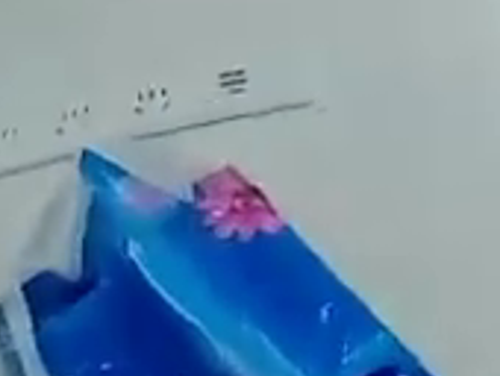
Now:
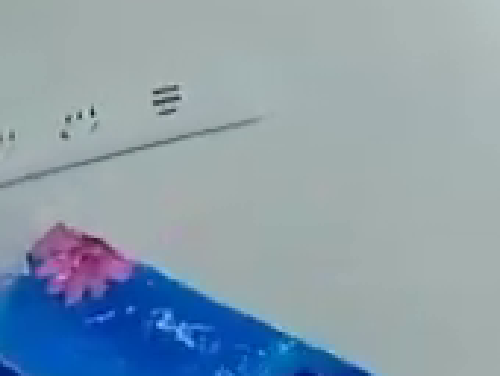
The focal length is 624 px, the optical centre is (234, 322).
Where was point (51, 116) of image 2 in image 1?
[124, 93]
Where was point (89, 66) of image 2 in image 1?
[155, 51]
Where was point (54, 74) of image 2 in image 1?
[121, 58]
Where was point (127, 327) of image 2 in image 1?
moved
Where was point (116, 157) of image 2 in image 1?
[188, 129]
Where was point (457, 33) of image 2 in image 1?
[491, 33]
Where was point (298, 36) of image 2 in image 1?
[348, 31]
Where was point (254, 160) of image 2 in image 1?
[315, 134]
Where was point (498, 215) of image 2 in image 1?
out of view
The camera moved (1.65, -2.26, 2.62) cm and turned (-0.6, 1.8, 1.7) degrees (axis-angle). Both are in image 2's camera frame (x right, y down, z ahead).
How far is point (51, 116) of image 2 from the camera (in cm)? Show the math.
In image 1: (124, 93)
Lens distortion: too large to triangulate
Depth: about 28.3 cm
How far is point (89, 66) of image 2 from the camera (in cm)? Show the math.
In image 1: (155, 51)
Lens distortion: too large to triangulate
Depth: about 31.1 cm
